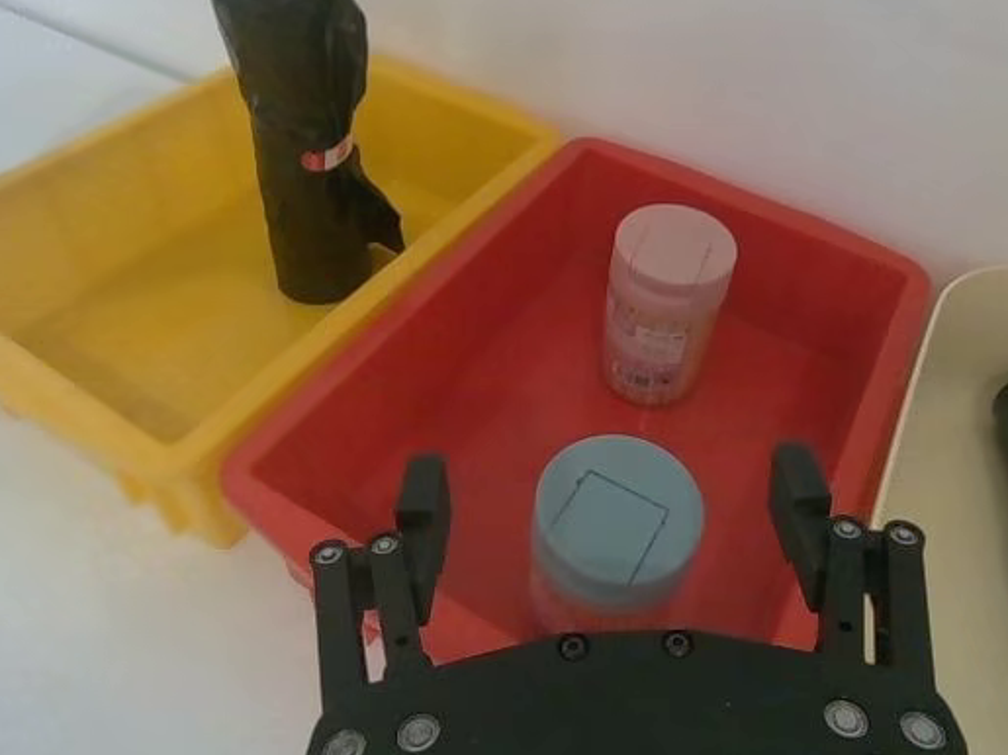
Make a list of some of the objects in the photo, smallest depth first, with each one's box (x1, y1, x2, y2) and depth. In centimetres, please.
- jar with pink lid: [603, 203, 738, 405], 30.2 cm
- red plastic bin: [223, 139, 930, 661], 36.4 cm

